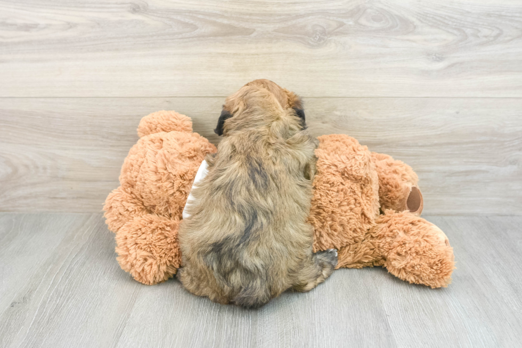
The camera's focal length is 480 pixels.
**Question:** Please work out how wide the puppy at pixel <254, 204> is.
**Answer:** 126 mm

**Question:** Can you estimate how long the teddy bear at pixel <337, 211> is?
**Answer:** 406 mm

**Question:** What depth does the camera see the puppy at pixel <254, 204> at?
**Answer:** 502 mm

